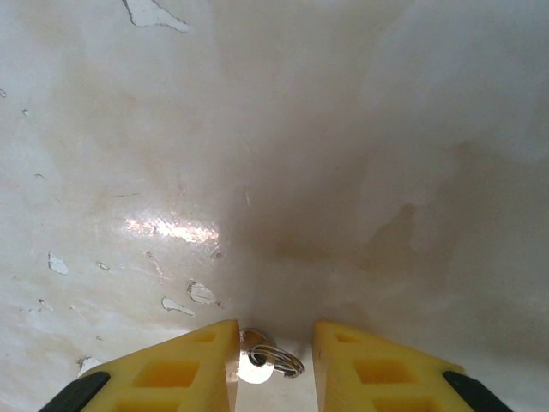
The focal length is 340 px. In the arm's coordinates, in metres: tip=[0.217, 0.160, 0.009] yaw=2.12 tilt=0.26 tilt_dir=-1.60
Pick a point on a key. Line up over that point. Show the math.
Key: at (256, 366)
Spot straight below the gripper: (278, 332)
Offset right in the picture ≈ -0.006 m
Offset up in the picture ≈ -0.012 m
Picture right, in the arm's axes = (cos(yaw), sin(yaw)) = (cos(2.12), sin(2.12)) = (-0.522, 0.853)
Picture up, in the arm's axes = (-sin(yaw), cos(yaw)) = (-0.853, -0.522)
Move = offset right × picture right + offset up × picture up = -0.006 × (-0.522, 0.853) + (-0.012) × (-0.853, -0.522) = (0.013, 0.001) m
New position = tip + move = (0.217, 0.160) + (0.013, 0.001) = (0.230, 0.161) m
Distance to move = √(0.013² + 0.001²) = 0.013 m
Lined up to begin with (within 0.02 m)? 0.013 < 0.02, so yes
